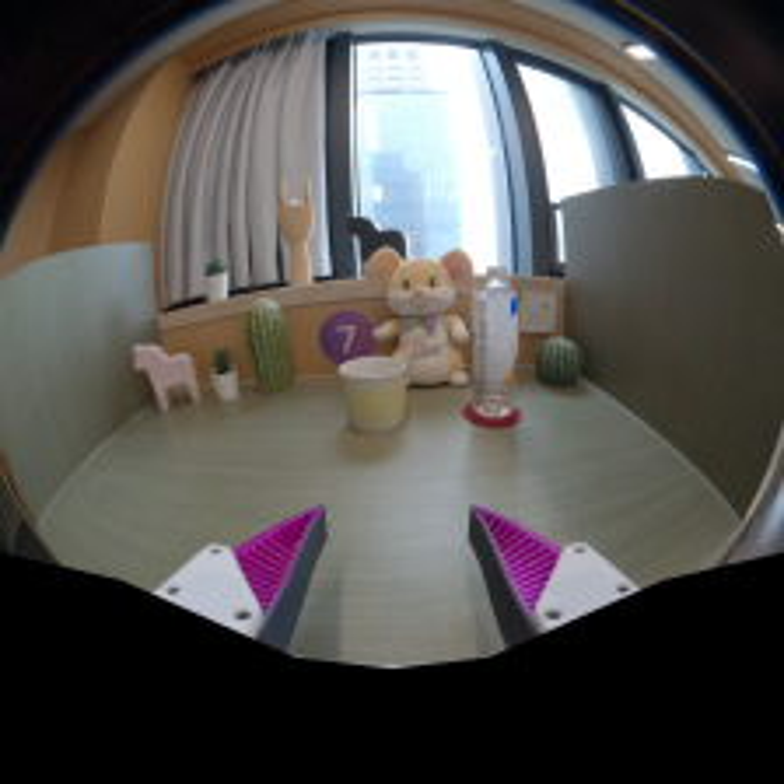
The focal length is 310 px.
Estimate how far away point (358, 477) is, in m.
0.332
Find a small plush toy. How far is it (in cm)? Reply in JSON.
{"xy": [418, 288], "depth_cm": 49.3}
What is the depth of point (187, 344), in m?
0.625
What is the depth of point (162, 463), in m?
0.348
